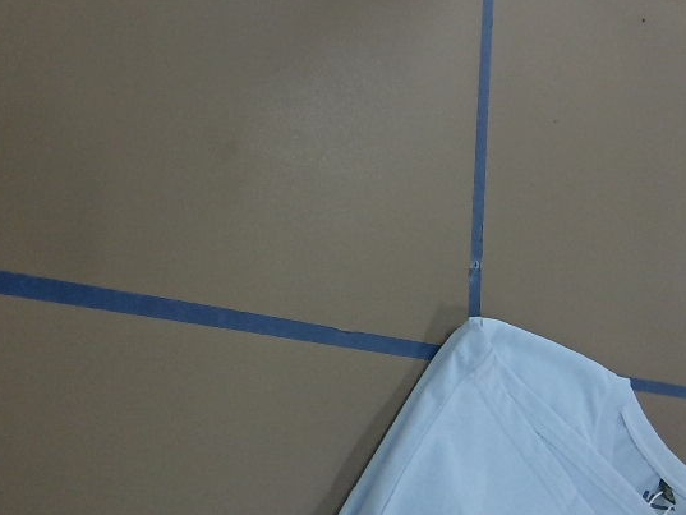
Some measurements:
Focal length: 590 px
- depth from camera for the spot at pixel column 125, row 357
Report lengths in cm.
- Around 26.6 cm.
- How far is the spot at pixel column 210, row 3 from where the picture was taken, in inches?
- I'd say 12.4 in.
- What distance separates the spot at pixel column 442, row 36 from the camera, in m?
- About 0.400 m from the camera.
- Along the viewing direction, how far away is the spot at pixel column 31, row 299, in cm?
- I'd estimate 24.9 cm.
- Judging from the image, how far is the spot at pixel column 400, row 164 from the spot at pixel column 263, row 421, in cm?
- They're about 17.2 cm apart.
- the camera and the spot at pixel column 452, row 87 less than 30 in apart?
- yes
